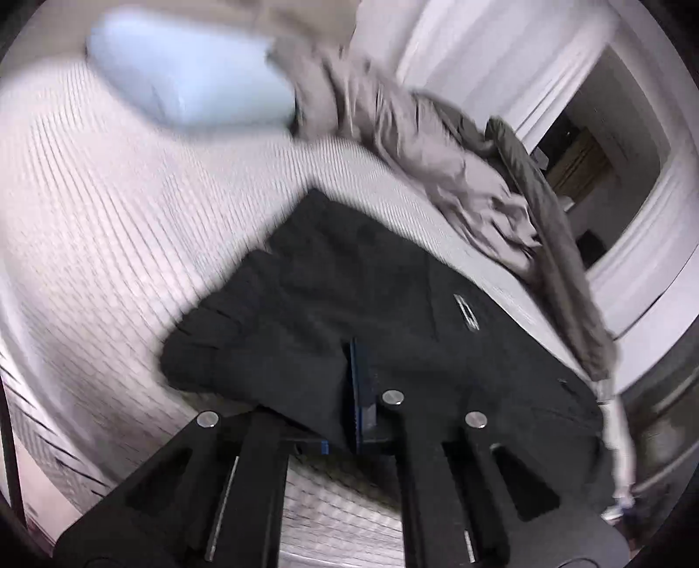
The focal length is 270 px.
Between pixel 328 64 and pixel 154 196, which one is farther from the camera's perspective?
pixel 328 64

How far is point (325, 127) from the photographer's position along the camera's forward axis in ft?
2.050

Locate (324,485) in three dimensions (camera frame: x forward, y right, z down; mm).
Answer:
(140, -11, 134)

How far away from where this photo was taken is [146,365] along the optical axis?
0.430ft

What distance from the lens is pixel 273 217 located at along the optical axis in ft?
1.028

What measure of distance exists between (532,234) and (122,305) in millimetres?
992

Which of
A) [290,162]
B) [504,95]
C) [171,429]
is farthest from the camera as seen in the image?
[504,95]

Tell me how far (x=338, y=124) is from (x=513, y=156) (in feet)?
2.271

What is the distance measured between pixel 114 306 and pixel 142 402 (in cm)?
7.0

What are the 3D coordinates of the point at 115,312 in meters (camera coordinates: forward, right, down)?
(0.137, -0.155, 0.022)

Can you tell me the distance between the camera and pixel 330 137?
2.209 feet

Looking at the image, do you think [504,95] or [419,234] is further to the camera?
[504,95]

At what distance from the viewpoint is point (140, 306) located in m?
0.151

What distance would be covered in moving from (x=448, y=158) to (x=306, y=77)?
0.472 meters

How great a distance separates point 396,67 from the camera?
5.021ft

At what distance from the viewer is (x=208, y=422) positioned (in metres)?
0.068

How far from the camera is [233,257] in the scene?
23.5 centimetres
